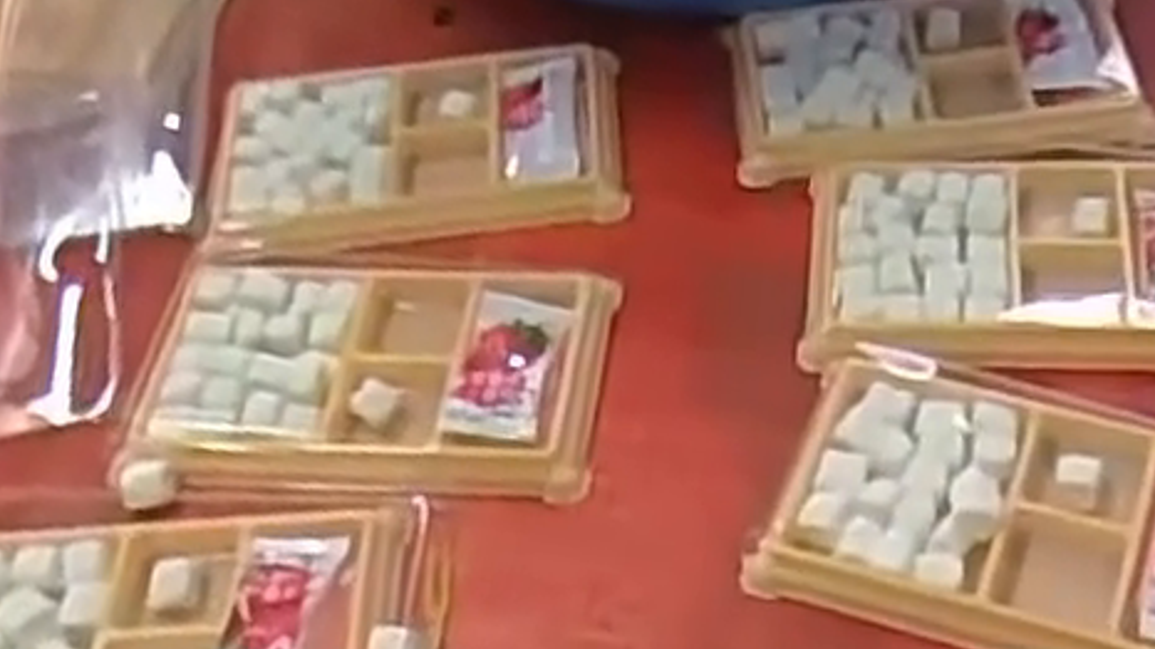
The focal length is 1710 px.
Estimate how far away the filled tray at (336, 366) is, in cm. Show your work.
Edge pixels: (142, 382), (602, 388)
Physical span ≈ 13.7 cm
Span in the image = sqrt((602 - 142)^2 + (388 - 382)^2) = 460 px
Distance from the camera = focal length * physical span / span in the image = 1710 * 13.7 / 460 = 50.9 cm
